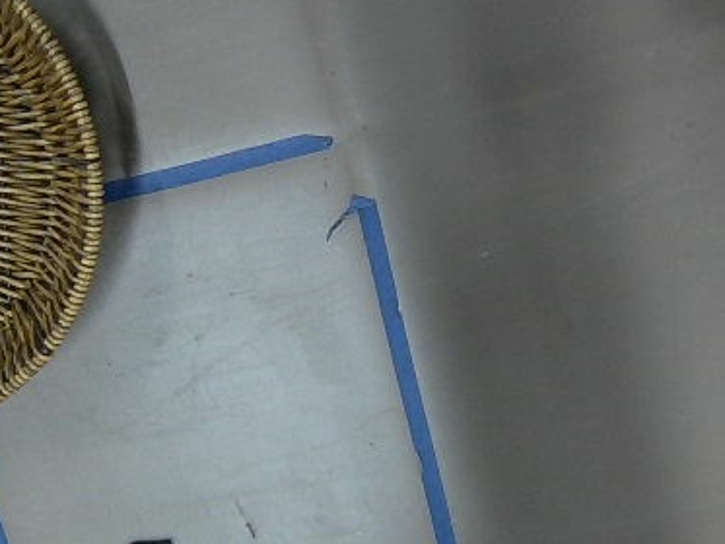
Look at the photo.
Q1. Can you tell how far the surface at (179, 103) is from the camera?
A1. 438 millimetres.

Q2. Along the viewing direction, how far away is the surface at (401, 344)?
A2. 459 millimetres.

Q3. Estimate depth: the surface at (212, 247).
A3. 453 millimetres.

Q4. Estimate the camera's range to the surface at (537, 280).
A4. 449 millimetres.

